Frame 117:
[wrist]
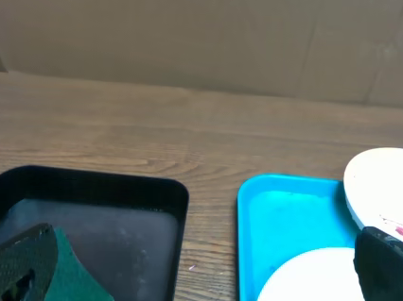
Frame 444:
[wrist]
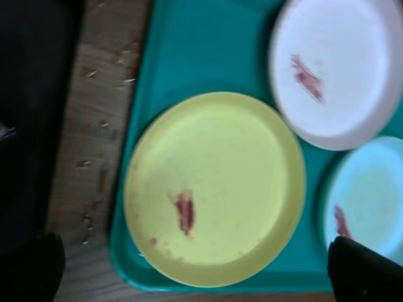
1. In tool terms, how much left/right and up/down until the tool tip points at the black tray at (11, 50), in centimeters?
14 left / 5 up
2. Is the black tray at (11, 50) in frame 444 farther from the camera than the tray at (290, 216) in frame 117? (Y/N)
N
